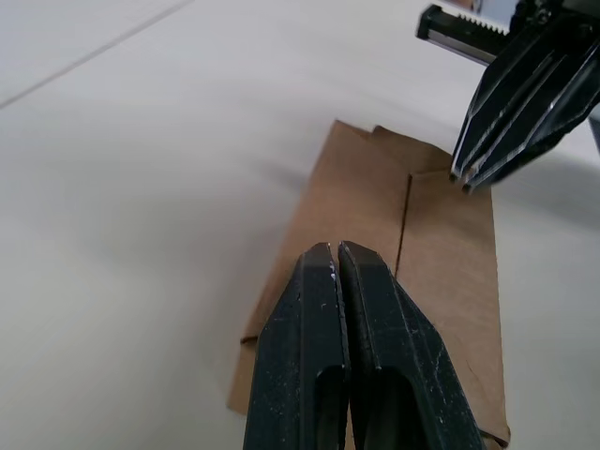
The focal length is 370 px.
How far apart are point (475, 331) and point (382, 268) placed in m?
0.045

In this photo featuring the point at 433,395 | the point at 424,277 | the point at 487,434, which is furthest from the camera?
the point at 424,277

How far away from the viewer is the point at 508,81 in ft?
0.344

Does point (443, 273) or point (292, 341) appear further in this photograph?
point (443, 273)

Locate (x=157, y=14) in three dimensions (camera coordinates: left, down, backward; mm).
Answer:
(115, -169, -293)

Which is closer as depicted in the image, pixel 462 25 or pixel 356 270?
pixel 356 270

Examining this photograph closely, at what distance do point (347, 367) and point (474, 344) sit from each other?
55 millimetres

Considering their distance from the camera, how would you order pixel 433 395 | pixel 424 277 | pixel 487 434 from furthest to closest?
pixel 424 277 → pixel 487 434 → pixel 433 395

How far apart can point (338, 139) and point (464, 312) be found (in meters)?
0.074

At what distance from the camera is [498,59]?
0.115m

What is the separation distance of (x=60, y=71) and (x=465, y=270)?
24.8cm

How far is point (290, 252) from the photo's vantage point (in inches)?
4.04

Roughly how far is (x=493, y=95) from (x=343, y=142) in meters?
0.051

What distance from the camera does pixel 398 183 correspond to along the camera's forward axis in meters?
0.131

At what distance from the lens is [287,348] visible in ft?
0.199

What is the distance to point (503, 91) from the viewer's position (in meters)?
0.103

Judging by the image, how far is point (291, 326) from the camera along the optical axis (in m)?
0.064

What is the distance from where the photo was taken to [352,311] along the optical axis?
2.68 inches

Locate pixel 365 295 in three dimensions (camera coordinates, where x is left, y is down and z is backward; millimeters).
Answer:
(-12, 13, -67)

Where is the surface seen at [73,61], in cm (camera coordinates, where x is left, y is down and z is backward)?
(14.4, -10.3, -23.1)

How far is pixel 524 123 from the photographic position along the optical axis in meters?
0.097

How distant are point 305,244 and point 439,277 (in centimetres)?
4.1

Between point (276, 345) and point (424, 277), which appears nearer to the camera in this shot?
point (276, 345)
